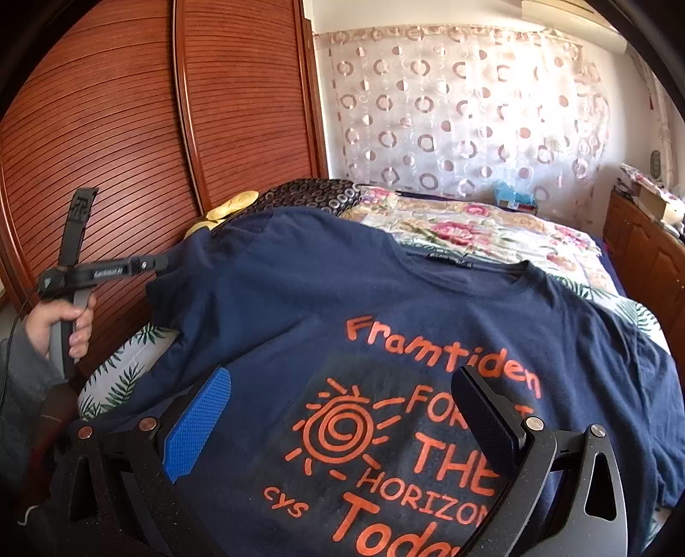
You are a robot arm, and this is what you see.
Q: What's the straight distance from the sheer white circle-patterned curtain seen at column 462, row 120 over to pixel column 149, row 408?
A: 84.4 inches
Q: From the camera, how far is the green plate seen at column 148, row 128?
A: I can't see the green plate here.
